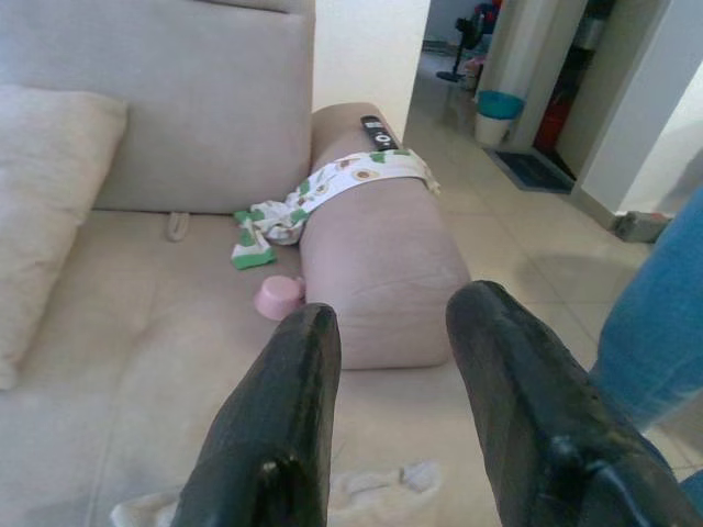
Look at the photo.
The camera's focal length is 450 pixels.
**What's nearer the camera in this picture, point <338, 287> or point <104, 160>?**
Point <338, 287>

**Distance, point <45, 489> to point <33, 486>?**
1.3 centimetres

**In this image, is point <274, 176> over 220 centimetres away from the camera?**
No

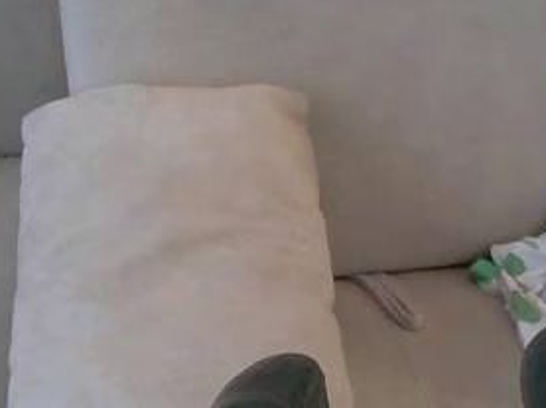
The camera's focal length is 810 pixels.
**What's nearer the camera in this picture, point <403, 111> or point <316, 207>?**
Point <316, 207>

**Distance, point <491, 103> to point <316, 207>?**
28.9 centimetres

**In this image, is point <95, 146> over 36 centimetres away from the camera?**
Yes

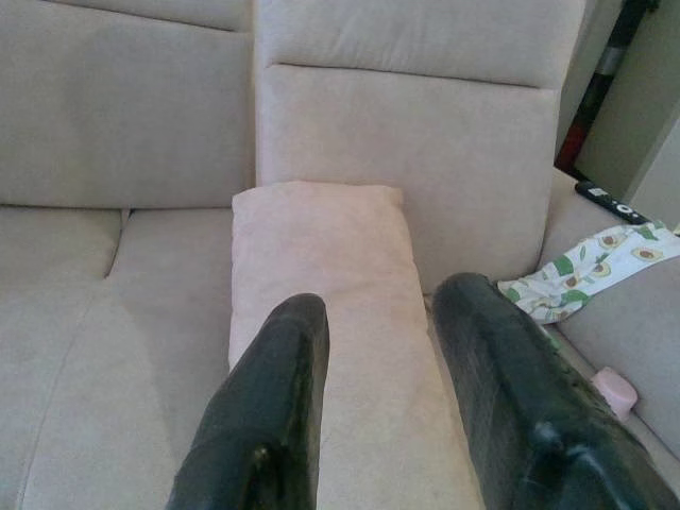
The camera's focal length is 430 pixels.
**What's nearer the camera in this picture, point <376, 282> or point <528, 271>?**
Point <376, 282>

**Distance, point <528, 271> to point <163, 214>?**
80.5 centimetres

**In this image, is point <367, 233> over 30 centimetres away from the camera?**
Yes

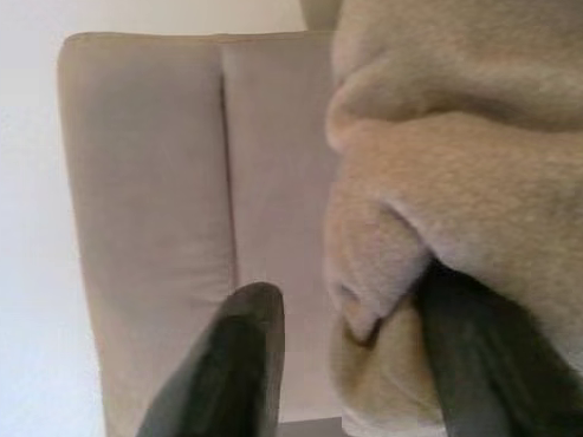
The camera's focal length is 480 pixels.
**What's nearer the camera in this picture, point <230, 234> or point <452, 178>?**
Point <452, 178>

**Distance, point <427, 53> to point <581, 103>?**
2.8 centimetres

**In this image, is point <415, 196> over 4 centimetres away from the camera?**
Yes

